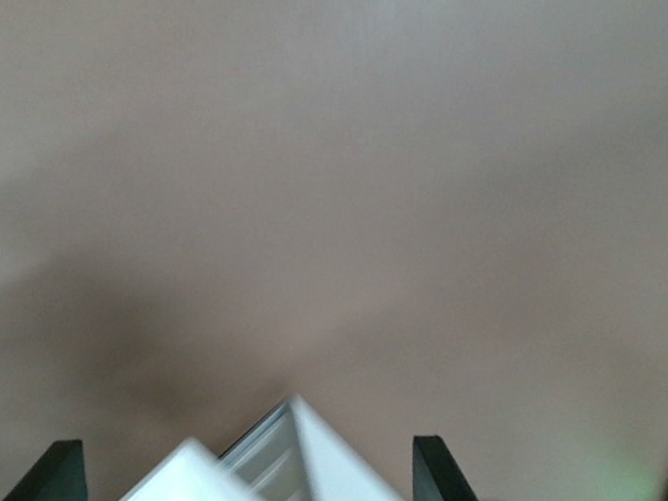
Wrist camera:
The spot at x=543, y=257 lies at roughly 58.6 centimetres from the camera.
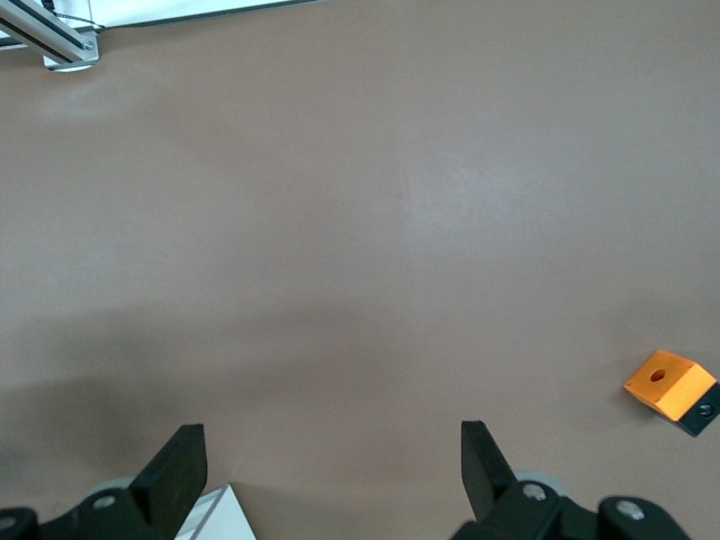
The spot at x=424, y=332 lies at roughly 61.7 centimetres from the camera.
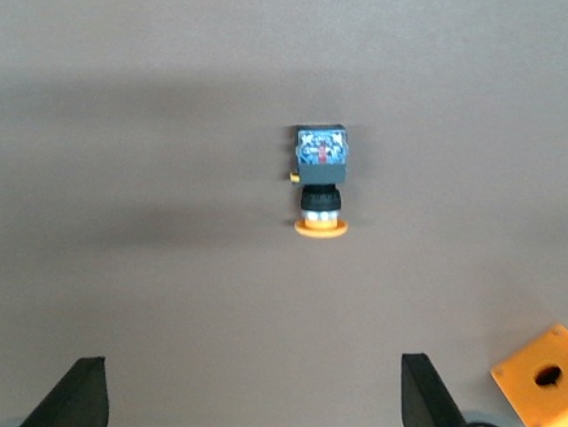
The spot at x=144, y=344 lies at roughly 41.3 centimetres from the camera.
